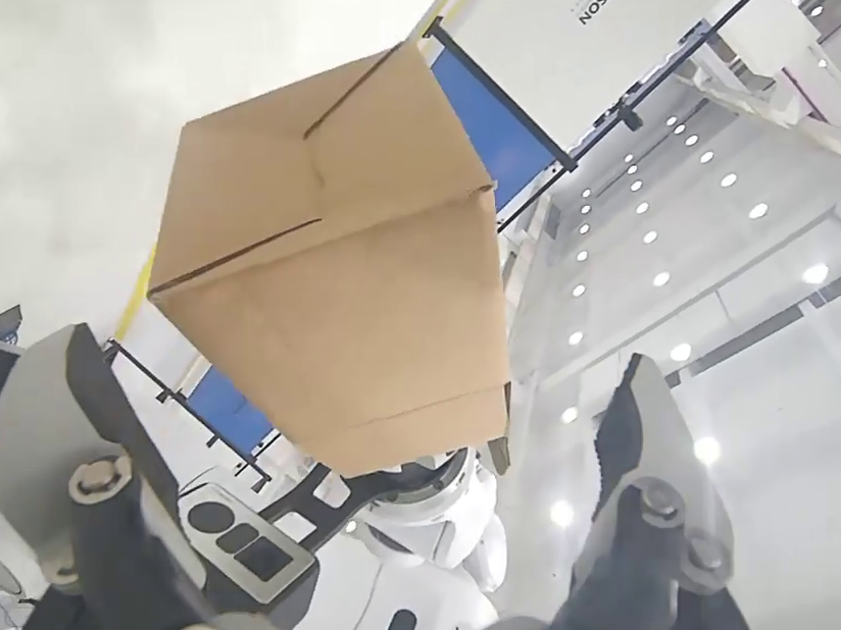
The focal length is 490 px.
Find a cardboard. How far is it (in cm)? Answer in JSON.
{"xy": [329, 253], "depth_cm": 10.1}
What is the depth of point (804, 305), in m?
5.317
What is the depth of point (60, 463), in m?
0.084
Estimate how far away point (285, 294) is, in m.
0.107
